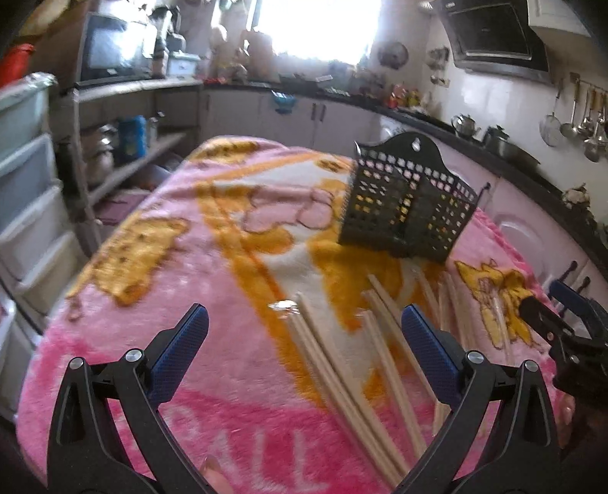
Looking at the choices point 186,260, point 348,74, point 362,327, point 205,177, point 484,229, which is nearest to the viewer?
point 362,327

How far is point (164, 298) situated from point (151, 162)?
1.24m

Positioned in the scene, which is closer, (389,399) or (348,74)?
(389,399)

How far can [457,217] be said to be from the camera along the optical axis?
26.9 centimetres

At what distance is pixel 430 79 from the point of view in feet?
4.87

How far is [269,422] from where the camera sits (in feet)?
0.43

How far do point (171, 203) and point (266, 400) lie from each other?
0.31m

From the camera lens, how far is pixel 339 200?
0.41m

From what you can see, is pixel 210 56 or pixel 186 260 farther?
pixel 210 56

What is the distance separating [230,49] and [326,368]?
228.1 cm

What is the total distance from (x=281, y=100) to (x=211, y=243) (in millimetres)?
1402

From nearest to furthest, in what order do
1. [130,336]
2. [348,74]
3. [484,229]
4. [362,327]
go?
1. [130,336]
2. [362,327]
3. [484,229]
4. [348,74]

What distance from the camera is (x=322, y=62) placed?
1.65m

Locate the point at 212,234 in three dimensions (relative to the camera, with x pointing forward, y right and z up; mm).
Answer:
(281, -115, 15)

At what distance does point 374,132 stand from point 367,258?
1.52 m

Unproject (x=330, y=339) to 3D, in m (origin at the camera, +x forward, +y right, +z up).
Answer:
(0.197, 0.024, -0.082)

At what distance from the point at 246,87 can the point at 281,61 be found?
2.232 ft

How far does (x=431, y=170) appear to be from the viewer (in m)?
0.30

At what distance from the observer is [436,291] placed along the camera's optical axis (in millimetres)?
264

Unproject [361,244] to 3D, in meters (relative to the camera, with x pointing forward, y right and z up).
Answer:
(0.315, 0.077, 0.004)

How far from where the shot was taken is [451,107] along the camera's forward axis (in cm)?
131.1

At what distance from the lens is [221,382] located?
0.15 m

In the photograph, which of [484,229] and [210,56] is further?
[210,56]
